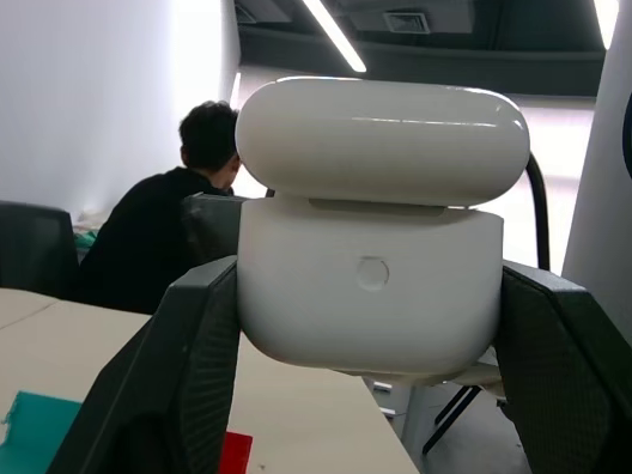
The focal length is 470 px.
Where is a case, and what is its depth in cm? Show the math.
Pixel: (371, 268)
Endpoints: (365, 375), (386, 83)
Apparent size = sqrt((386 - 365)**2 + (375 - 83)**2) = 293 px
True size ~ 5.4 cm
Distance = focal length * true size / apparent size = 470 * 5.4 / 293 = 8.7 cm
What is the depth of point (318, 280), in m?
0.09
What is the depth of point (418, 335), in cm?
8.6
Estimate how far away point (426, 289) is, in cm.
8.7
